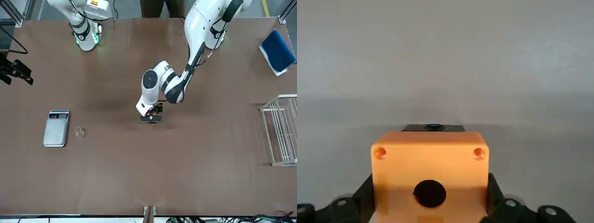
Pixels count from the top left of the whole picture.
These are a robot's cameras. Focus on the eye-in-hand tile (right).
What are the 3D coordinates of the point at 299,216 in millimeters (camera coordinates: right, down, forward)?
(-68, 49, 88)

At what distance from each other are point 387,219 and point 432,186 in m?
0.037

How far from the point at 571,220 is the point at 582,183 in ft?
0.627

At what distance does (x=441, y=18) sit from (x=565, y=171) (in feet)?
0.767

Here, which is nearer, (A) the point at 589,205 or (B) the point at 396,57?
(B) the point at 396,57

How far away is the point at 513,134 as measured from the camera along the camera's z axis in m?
0.227

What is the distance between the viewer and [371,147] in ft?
0.397

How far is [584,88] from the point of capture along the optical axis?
0.220 meters

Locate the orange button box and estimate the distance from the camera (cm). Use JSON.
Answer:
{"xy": [430, 162], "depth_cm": 12.1}

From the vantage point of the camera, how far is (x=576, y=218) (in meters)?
0.242

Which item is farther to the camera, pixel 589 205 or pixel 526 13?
pixel 589 205

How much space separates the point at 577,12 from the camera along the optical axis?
210 mm

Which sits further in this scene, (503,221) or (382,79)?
(382,79)

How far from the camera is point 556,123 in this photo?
225 millimetres

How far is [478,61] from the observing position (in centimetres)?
21.6

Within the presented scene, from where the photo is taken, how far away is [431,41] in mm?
213

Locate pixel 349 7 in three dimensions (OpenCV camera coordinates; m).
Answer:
(-0.105, -0.114, 0.209)

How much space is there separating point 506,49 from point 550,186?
17.5 cm
